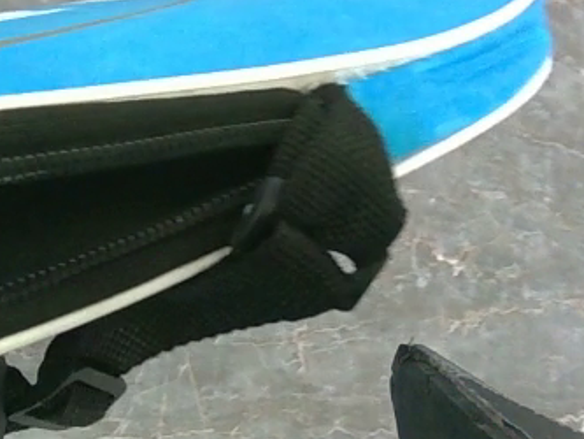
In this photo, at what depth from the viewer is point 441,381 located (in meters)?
0.12

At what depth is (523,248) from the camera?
464 mm

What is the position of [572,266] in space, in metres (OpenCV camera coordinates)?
(0.169, 0.029, 0.482)

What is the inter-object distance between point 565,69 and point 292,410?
10.95 inches

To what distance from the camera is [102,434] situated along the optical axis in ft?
1.07

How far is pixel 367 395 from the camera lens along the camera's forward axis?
39.9 centimetres

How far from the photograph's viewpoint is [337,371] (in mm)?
391

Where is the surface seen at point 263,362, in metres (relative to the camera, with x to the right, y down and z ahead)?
(-0.015, 0.071, 0.371)

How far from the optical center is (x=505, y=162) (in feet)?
1.52

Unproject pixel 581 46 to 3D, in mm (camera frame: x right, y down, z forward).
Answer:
(179, -107, 506)

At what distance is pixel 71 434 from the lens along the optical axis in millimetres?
321

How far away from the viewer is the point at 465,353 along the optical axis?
43.4cm

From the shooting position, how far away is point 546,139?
48.3 centimetres
